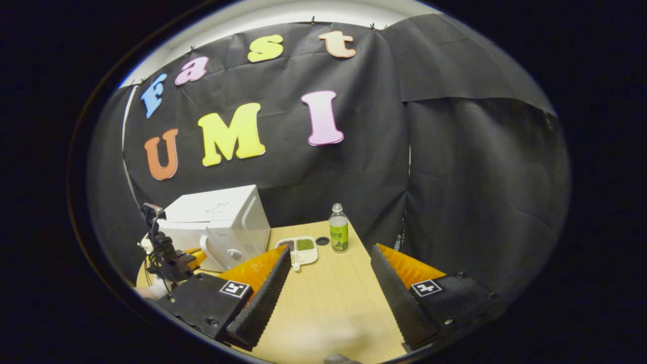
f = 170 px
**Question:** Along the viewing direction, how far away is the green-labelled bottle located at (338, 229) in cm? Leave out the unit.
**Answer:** 50.3

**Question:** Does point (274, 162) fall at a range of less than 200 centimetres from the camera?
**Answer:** Yes

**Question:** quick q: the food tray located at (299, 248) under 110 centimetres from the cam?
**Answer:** Yes

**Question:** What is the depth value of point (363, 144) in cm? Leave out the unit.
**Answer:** 78.2

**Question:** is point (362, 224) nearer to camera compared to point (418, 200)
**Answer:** No

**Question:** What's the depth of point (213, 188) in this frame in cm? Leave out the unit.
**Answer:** 73.1

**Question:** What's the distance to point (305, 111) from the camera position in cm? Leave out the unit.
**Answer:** 69.7

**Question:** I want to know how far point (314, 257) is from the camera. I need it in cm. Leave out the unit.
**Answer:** 52.4

